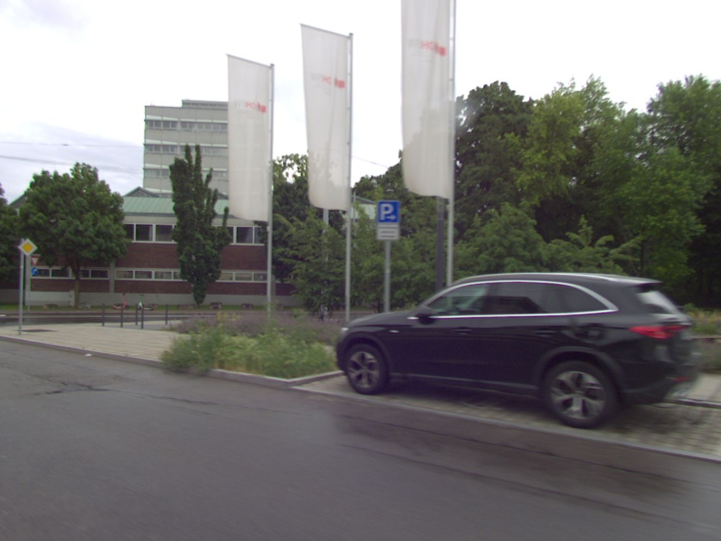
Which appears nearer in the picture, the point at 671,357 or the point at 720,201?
the point at 671,357

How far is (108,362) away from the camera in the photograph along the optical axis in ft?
35.5

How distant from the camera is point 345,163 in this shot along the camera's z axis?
1444 centimetres

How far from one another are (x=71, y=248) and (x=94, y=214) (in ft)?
10.3

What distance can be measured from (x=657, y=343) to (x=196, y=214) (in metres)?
40.2

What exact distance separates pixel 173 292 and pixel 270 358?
41469mm

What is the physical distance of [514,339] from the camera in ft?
21.0

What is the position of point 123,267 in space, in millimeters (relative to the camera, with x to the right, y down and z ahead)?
(-21010, -239, 47516)

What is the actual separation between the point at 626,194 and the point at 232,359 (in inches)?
1589

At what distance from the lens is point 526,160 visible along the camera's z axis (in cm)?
5067

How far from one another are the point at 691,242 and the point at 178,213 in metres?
43.0

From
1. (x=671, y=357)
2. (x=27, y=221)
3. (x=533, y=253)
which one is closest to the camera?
(x=671, y=357)

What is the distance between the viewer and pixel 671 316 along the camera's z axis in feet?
18.6

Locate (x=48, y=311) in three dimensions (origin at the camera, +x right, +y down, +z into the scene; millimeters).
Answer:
(-23859, 3005, 40661)

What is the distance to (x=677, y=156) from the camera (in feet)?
136

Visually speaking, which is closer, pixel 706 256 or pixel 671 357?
pixel 671 357

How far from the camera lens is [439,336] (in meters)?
7.03

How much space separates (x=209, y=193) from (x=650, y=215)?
34385 millimetres

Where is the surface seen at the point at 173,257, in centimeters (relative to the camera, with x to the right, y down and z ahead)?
(-1670, -112, 4821)

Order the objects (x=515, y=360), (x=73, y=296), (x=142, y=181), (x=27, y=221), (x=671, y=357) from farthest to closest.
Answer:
1. (x=142, y=181)
2. (x=73, y=296)
3. (x=27, y=221)
4. (x=515, y=360)
5. (x=671, y=357)

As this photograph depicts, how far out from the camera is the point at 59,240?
39.0 metres

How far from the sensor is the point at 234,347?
9.96 meters

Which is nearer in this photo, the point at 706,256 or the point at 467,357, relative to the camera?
the point at 467,357
